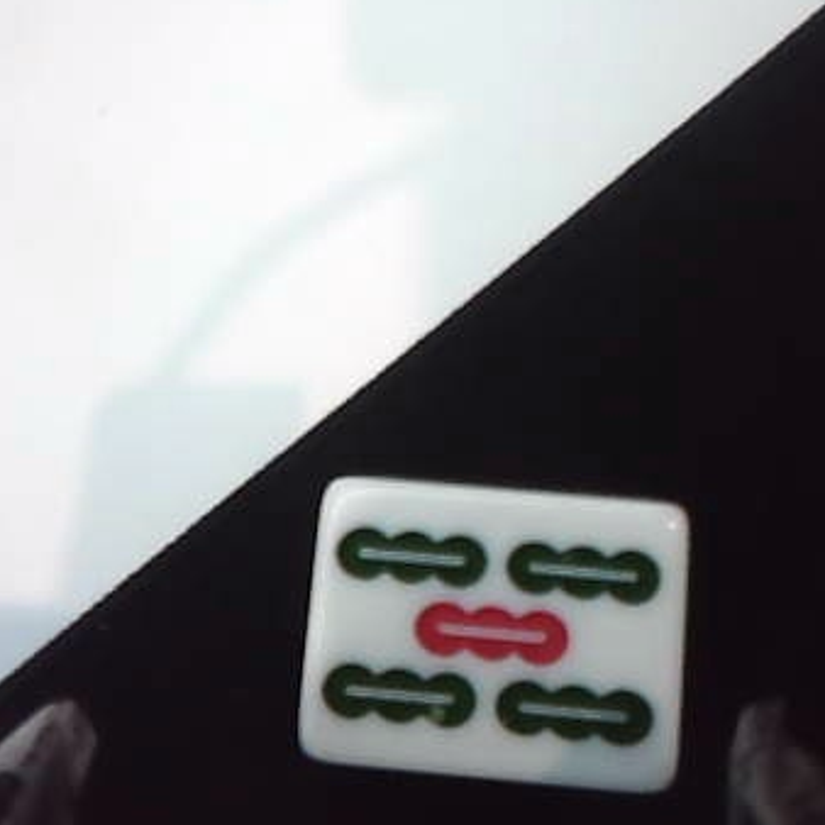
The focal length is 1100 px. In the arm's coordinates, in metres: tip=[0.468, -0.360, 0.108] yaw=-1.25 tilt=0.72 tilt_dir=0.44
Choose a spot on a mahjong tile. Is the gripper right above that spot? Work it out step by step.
Mahjong tile: pixel (496, 635)
Where the gripper would land: (451, 708)
Error right in the picture: about 0.005 m
Error up in the picture: about 0.008 m
Picture right, in the arm's axes = (cos(yaw), sin(yaw)) = (cos(-1.25), sin(-1.25)) = (0.315, -0.949)
Picture up, in the arm's axes = (-sin(yaw), cos(yaw)) = (0.949, 0.315)
Move = error right * picture right + error up * picture up = 0.005 * (0.315, -0.949) + 0.008 * (0.949, 0.315) = (0.009, -0.002) m
Goal = tip + move = (0.468, -0.360) + (0.009, -0.002) = (0.477, -0.362) m
Distance to move = sqrt(0.009^2 + (-0.002)^2) = 0.009 m
Lined up (within 0.02 m)? 0.009 < 0.02, so yes
